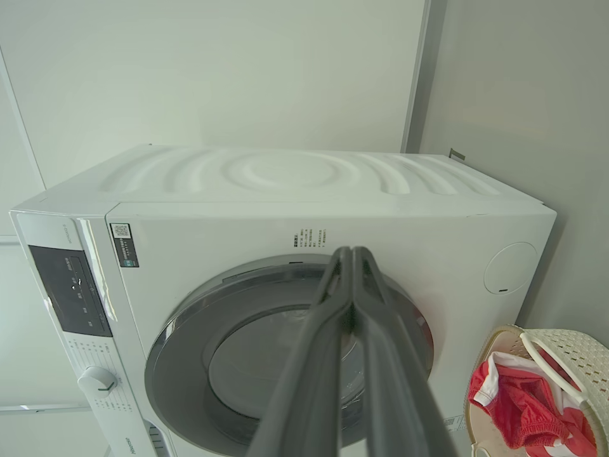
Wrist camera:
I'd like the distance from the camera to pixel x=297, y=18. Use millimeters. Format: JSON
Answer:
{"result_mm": 772}
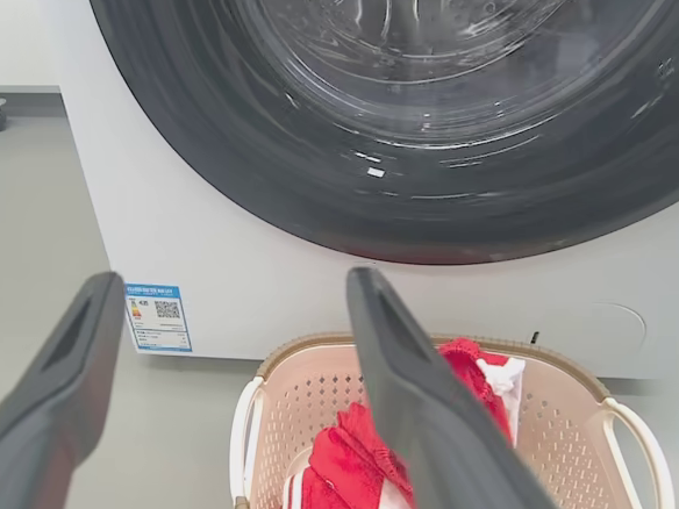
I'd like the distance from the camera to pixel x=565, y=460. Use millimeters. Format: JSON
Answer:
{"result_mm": 516}
